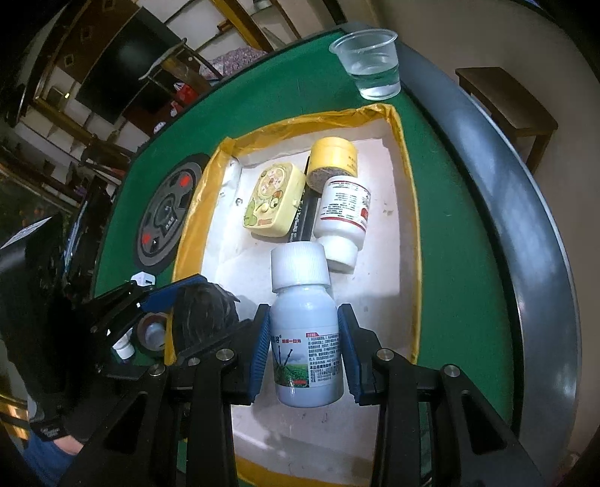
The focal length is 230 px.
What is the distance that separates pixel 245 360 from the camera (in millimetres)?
77

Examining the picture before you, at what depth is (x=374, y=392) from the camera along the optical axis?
2.52 inches

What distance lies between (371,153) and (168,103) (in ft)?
7.636

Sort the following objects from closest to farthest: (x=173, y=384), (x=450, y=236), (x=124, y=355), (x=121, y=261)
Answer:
1. (x=173, y=384)
2. (x=450, y=236)
3. (x=124, y=355)
4. (x=121, y=261)

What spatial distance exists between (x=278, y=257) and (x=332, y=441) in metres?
0.134

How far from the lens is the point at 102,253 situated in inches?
19.07

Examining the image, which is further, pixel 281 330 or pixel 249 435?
pixel 249 435

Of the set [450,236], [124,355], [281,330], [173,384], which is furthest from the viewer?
[124,355]

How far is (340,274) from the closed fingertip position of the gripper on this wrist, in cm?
4.9

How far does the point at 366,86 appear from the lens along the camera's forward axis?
196 millimetres

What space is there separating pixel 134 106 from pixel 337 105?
2.385 metres

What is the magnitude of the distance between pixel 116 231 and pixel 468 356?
0.690 m

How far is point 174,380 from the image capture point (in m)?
0.065

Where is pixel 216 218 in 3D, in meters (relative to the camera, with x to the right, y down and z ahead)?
(-0.086, -0.039, 0.223)

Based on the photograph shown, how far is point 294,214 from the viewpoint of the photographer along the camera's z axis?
6.95 inches

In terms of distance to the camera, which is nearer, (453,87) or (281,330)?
(281,330)

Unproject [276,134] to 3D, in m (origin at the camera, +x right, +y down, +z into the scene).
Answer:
(-0.024, -0.116, 0.199)

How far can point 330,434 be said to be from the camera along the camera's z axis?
0.415ft

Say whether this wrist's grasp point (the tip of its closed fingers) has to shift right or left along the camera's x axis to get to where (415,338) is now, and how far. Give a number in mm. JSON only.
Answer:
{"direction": "right", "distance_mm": 54}

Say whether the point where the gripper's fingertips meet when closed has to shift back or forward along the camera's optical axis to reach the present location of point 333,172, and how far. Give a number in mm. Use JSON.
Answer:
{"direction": "forward", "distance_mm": 26}

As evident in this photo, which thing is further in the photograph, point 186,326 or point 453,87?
point 453,87

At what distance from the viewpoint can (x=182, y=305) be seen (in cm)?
14.7

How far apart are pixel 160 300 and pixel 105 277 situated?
45.8 cm

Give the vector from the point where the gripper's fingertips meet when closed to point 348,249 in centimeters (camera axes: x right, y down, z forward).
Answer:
(2.8, -4.1, 1.1)

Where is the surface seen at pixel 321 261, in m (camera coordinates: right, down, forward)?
(0.010, 0.002, 0.117)

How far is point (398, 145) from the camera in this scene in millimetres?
143

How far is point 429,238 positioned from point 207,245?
0.633 feet
